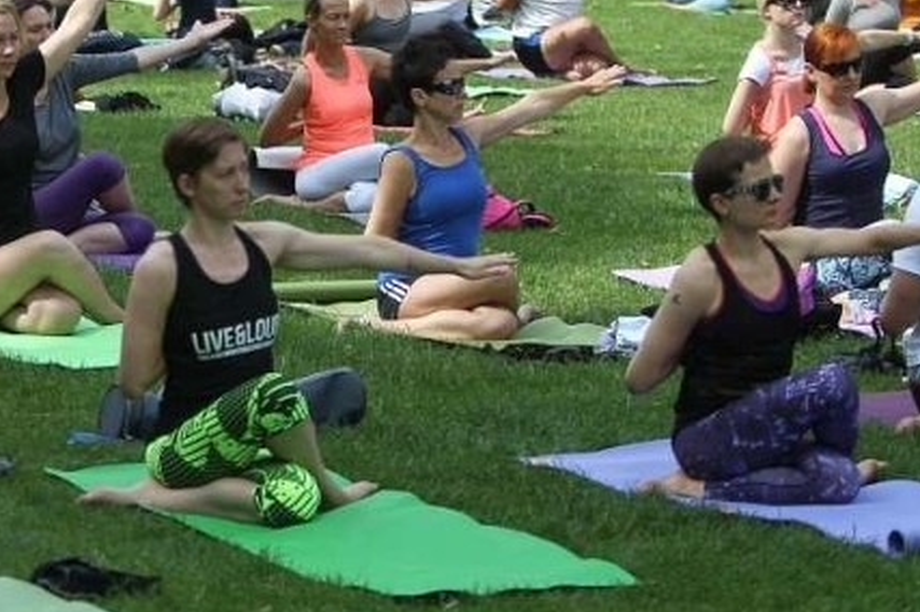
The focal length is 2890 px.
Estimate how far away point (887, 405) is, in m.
9.609
